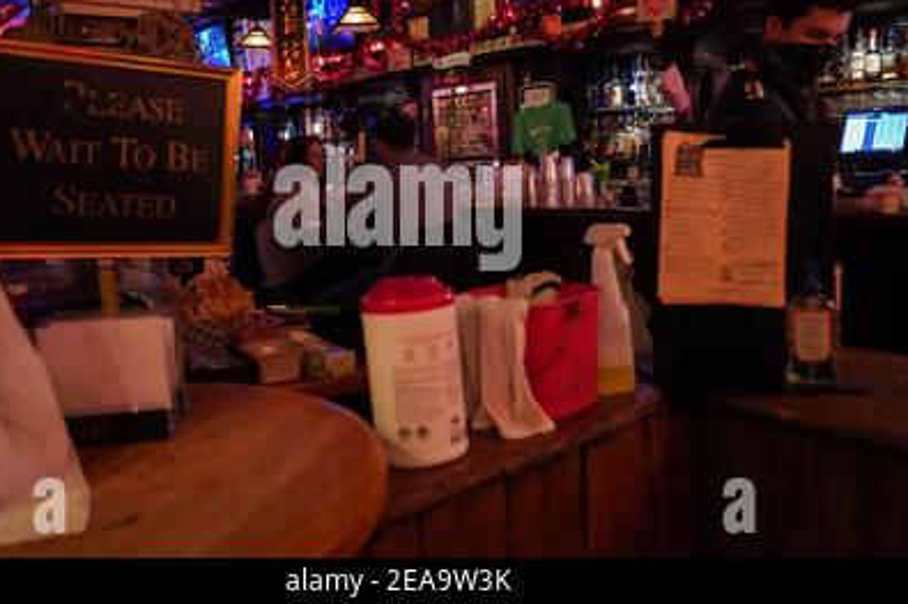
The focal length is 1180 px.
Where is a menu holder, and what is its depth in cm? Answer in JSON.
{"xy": [722, 260], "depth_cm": 184.9}
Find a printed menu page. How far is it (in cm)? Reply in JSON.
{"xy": [722, 223], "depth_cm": 184.4}
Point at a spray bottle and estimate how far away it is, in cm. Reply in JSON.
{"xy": [612, 308], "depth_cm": 188.9}
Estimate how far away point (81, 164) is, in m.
1.764
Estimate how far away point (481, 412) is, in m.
1.749
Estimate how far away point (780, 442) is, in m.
1.810
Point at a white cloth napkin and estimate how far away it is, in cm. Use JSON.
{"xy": [497, 368], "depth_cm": 173.6}
